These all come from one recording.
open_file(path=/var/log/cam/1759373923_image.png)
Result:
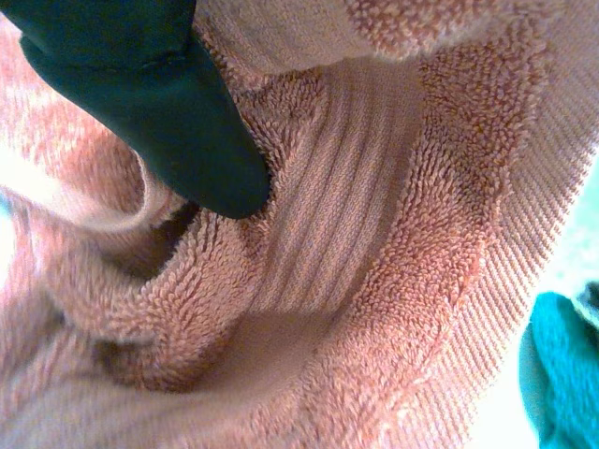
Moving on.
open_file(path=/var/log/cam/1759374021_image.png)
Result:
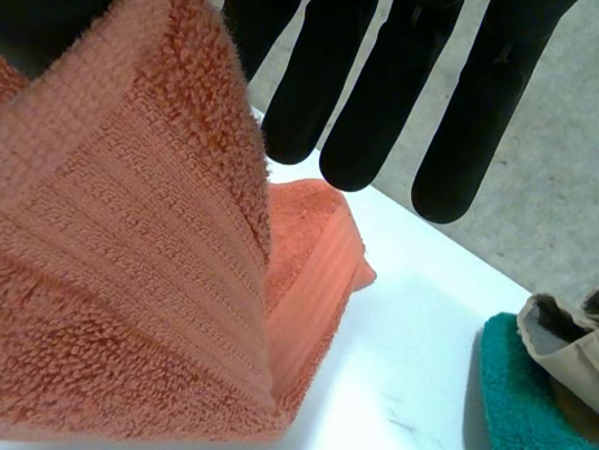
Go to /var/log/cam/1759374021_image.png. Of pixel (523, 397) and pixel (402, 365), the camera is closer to pixel (523, 397).
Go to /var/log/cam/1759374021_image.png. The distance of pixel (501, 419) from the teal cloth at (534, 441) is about 25 mm.
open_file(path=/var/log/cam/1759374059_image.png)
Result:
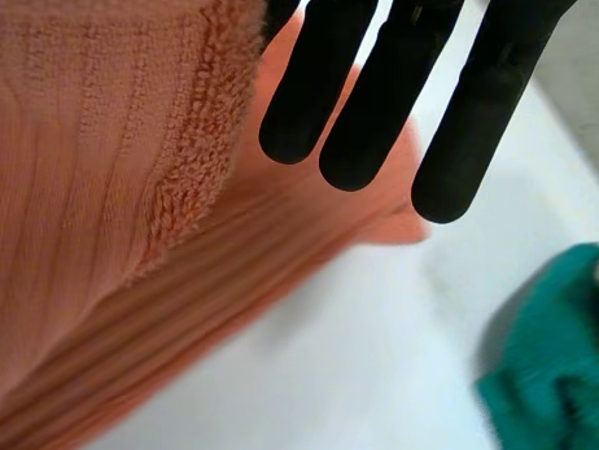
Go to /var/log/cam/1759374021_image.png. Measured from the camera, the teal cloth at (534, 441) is 238 mm away.
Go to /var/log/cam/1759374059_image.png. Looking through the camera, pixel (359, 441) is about 204 mm away.
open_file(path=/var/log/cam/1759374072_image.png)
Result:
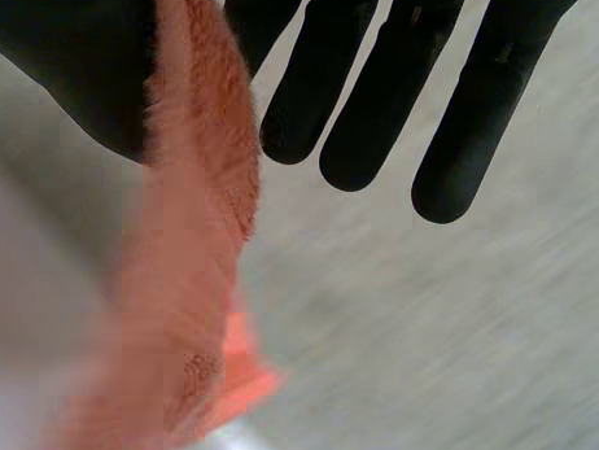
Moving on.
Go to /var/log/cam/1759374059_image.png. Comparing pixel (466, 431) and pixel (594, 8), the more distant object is pixel (594, 8).
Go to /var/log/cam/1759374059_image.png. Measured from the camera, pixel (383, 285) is 249 mm away.
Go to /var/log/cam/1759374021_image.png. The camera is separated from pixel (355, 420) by 261 mm.
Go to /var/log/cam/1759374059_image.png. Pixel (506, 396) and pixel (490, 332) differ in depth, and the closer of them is pixel (506, 396).
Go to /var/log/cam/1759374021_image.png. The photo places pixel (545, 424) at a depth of 245 mm.
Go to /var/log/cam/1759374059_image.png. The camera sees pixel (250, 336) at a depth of 194 mm.
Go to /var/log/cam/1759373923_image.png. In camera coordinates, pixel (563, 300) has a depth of 324 mm.
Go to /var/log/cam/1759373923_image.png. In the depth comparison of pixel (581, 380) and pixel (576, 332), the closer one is pixel (581, 380).
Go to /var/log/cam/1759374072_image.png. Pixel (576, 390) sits 494 mm from the camera.
